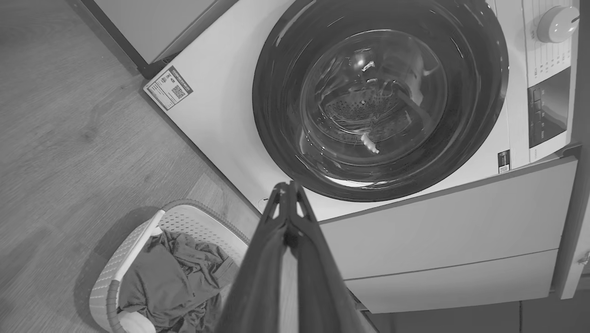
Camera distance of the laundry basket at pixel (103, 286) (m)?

0.297

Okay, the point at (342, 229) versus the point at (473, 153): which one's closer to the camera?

point at (473, 153)

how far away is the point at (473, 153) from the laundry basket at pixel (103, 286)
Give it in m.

0.695

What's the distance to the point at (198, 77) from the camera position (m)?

0.492

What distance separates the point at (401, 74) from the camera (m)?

0.438

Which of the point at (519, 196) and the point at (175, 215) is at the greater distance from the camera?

point at (519, 196)

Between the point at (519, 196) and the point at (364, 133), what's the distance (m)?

0.461

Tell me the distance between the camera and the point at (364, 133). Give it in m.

0.527

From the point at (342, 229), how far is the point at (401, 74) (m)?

0.526

